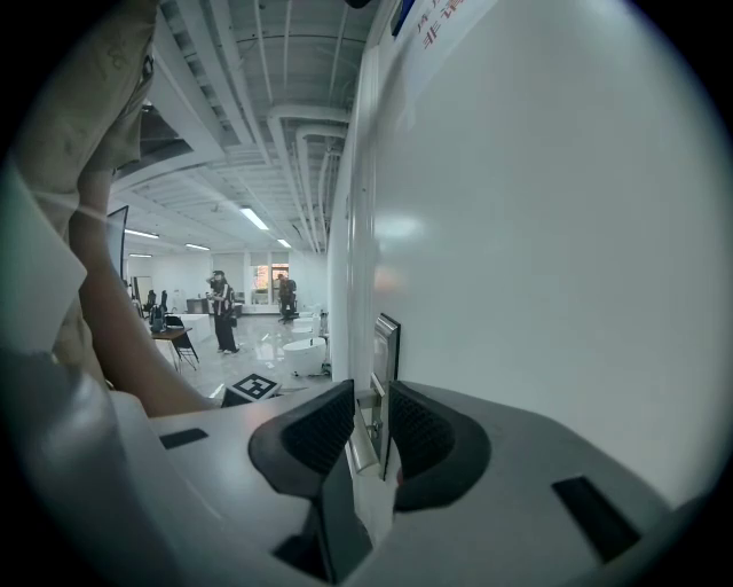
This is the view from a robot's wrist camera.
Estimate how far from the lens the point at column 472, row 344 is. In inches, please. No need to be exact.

About 4 in

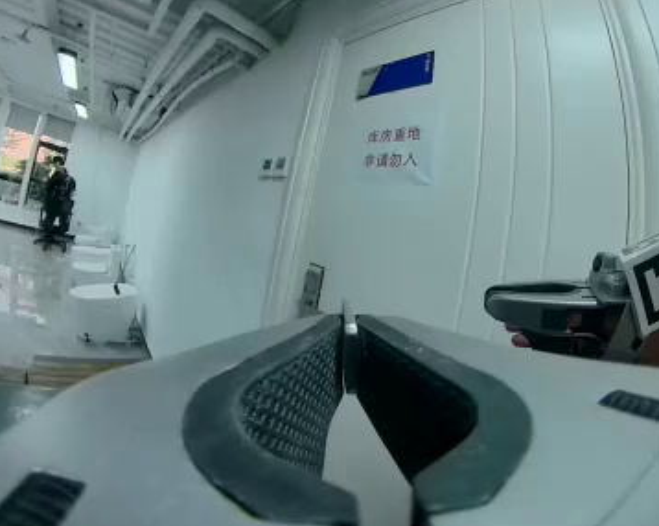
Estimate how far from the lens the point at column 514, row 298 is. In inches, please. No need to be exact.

About 9 in

